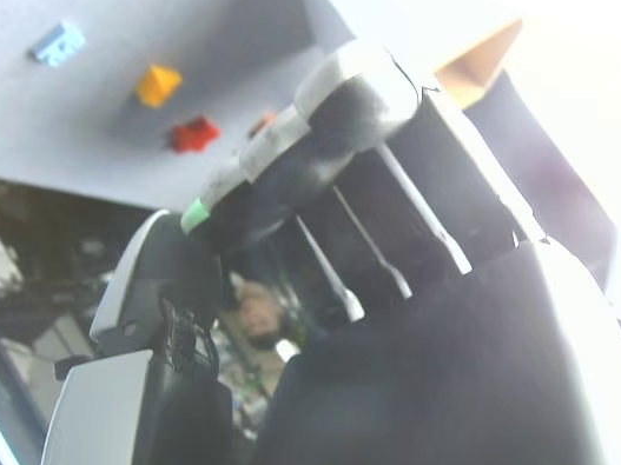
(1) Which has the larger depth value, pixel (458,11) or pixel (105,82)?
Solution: pixel (105,82)
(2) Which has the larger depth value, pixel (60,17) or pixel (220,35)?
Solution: pixel (220,35)
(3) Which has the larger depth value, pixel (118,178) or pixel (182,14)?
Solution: pixel (118,178)
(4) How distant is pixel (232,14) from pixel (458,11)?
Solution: roughly 0.196 m
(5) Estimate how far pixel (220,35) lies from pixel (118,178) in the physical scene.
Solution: roughly 0.227 m
